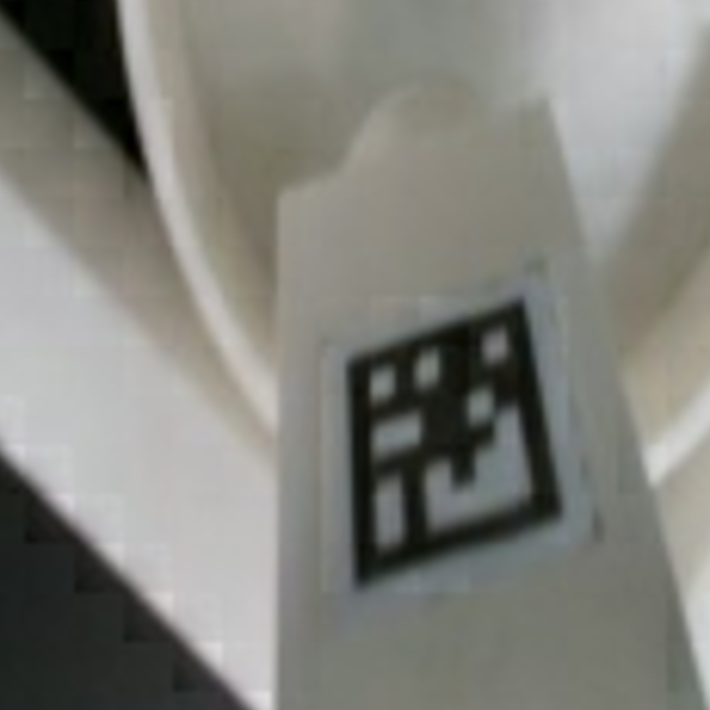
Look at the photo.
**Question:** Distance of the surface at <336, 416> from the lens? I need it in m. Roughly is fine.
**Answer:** Roughly 0.10 m from the viewpoint.

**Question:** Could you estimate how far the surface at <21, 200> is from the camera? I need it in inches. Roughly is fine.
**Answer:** Roughly 5 in.

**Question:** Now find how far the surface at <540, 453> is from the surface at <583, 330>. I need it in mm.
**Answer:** About 11 mm.

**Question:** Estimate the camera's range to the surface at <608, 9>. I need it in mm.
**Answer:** Roughly 149 mm from the viewpoint.

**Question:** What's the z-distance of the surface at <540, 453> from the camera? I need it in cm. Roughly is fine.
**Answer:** 9 cm.

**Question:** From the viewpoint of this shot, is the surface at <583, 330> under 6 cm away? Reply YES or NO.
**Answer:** NO

